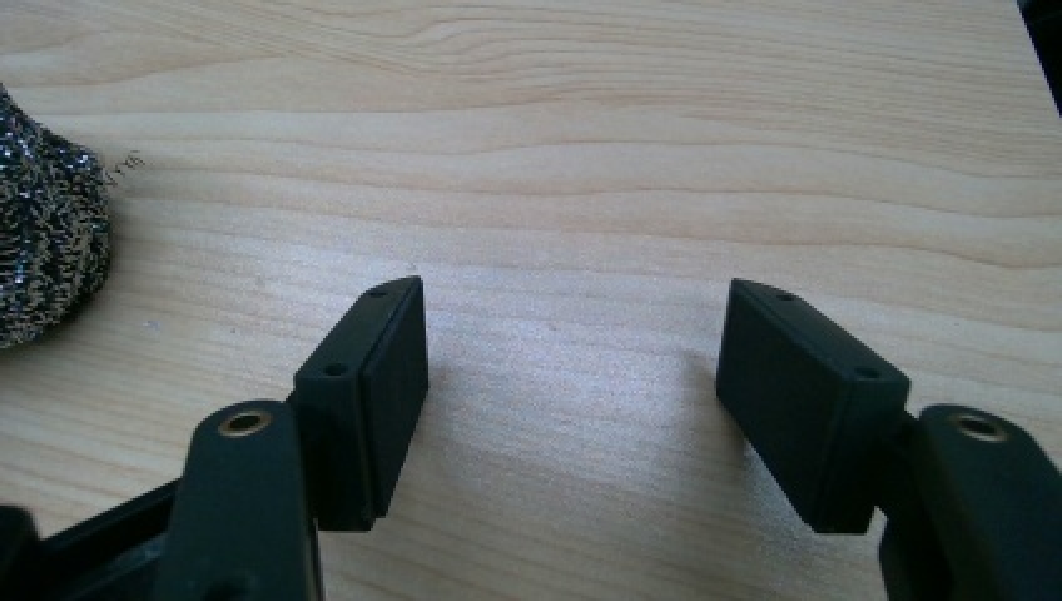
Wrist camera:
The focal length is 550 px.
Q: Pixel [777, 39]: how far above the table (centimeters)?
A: 0.0 centimetres
